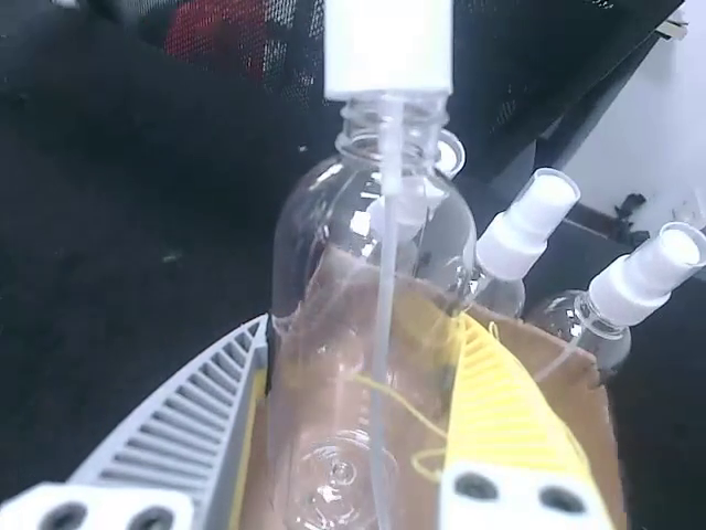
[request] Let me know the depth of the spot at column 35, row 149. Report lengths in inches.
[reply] I'd say 13.3 in.
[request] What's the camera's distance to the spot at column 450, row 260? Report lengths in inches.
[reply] Roughly 4.3 in.
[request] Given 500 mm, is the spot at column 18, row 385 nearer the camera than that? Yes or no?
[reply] Yes.
